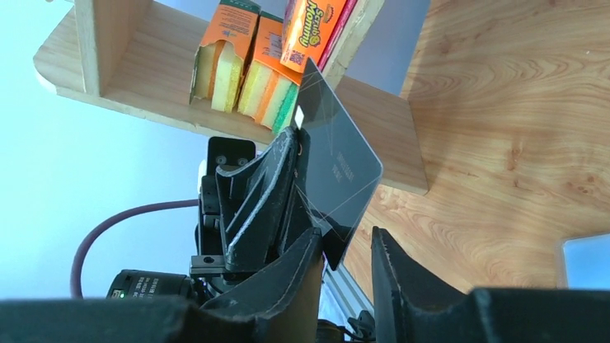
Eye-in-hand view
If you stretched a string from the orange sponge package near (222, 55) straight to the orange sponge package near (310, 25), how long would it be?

0.098 meters

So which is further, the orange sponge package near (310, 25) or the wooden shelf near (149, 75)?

The wooden shelf

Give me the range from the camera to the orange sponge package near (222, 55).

0.364 meters

